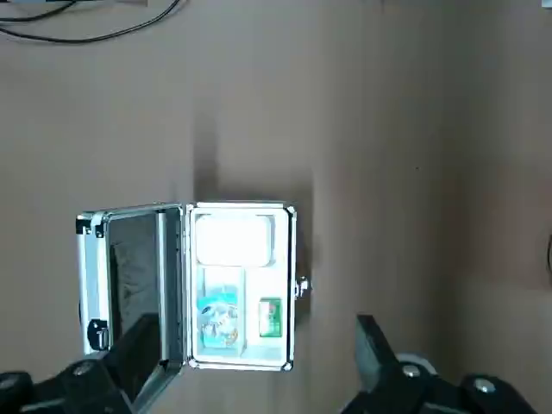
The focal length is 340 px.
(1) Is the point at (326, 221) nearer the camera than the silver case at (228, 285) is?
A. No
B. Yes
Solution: A. No
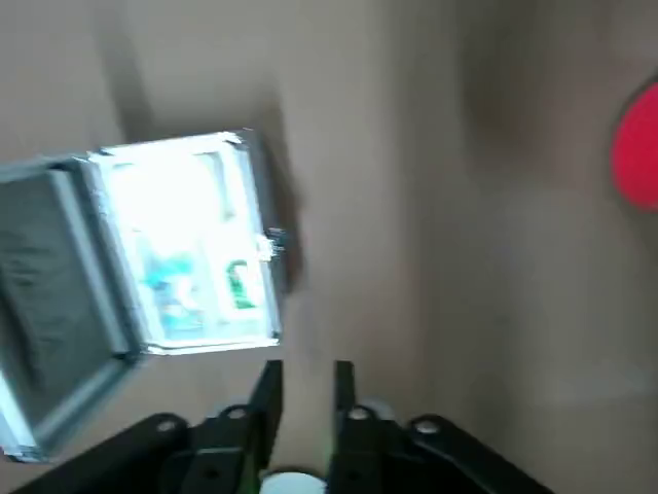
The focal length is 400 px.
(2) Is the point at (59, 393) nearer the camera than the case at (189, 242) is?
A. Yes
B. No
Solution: A. Yes
